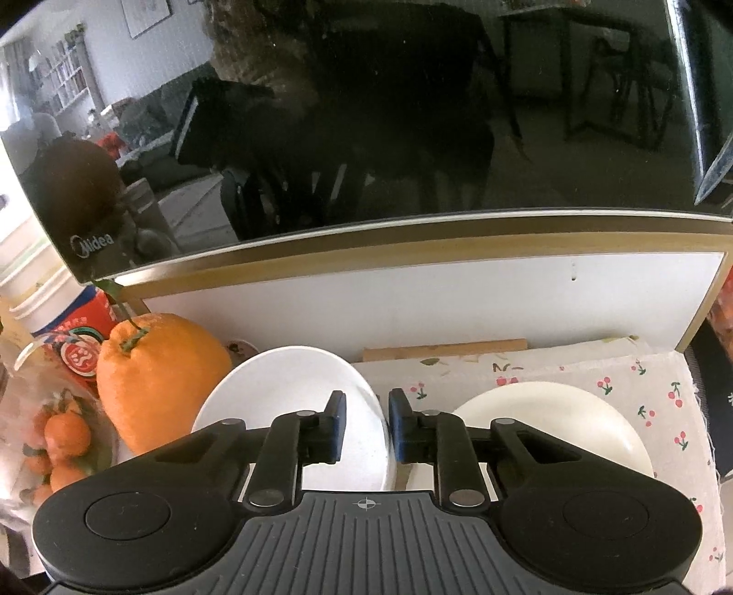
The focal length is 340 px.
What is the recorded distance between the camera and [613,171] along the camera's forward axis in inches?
3.72

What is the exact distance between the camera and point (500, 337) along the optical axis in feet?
0.71

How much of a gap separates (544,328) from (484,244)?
0.08 m

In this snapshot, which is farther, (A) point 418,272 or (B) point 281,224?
(A) point 418,272

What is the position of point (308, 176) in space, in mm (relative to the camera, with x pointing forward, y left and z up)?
(113, 21, 50)

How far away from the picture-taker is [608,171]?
0.312 ft

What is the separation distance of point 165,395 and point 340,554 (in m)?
0.16

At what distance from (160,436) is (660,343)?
14.70 inches

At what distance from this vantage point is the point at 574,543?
0.04 meters

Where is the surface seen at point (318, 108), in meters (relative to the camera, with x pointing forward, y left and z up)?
(0.096, 0.016, 0.068)

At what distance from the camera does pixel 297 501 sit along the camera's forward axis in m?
0.06

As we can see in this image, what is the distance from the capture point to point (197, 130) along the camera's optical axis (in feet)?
0.33

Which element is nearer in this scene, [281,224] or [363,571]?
[363,571]

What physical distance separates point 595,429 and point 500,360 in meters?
0.08

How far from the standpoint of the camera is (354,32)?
0.08m

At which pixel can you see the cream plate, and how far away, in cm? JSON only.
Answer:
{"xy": [550, 412], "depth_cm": 14.4}

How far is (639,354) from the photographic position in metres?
0.18

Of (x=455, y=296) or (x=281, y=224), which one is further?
(x=455, y=296)
